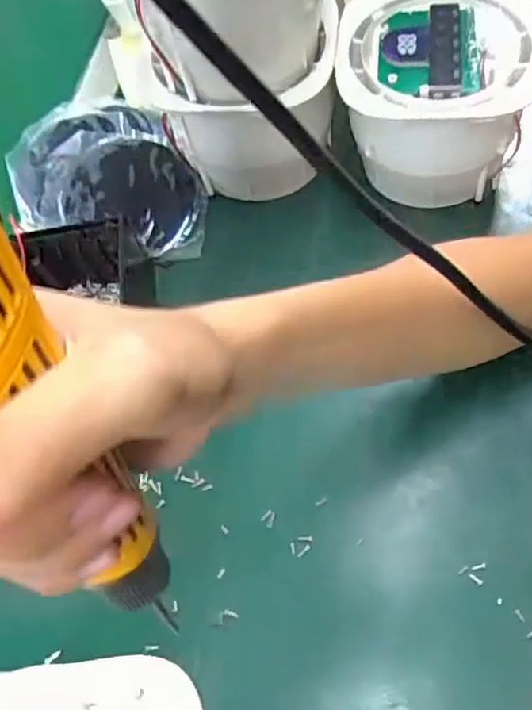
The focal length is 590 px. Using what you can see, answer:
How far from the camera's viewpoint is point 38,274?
422mm

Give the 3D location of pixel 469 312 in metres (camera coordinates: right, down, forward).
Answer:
(0.106, -0.019, 0.289)

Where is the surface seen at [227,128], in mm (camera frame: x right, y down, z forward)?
(-20, -150, 422)

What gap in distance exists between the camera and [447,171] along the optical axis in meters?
0.42

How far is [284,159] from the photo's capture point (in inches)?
17.95

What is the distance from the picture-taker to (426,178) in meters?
0.43

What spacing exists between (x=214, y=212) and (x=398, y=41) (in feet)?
0.61

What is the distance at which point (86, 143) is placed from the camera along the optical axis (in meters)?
0.52

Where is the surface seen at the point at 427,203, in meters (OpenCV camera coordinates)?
(0.132, -0.116, 0.463)

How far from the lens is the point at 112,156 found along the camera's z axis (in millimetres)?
509

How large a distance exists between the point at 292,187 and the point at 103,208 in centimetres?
15.0

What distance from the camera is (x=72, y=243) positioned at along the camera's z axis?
1.385 ft

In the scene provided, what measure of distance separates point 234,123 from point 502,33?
0.19m

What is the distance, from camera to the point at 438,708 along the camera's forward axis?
1.190ft

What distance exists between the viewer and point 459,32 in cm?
40.7
